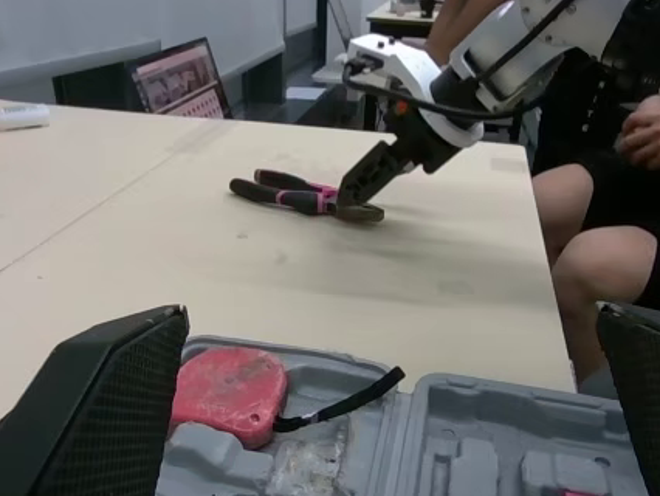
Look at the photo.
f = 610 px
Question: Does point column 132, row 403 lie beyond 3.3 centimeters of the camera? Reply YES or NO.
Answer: YES.

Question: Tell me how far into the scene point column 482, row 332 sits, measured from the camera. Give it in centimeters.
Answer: 38.4

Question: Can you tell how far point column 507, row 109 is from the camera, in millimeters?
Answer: 425

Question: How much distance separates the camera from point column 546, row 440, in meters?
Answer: 0.281

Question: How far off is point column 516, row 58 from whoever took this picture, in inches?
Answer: 15.8

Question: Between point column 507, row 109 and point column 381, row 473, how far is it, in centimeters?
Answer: 28.0

